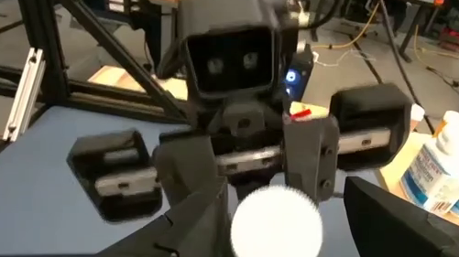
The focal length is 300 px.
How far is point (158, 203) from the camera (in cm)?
18.5
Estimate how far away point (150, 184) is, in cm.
16.7
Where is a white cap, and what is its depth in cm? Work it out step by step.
Position in the image: (277, 226)
Edges: (231, 234), (322, 234)
Size in the image = 322 - 231 = 91 px
Physical size ≈ 2.5 cm
Depth = focal length × physical size / size in the image = 300 × 2.5 / 91 = 8.2 cm
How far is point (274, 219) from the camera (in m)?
0.085
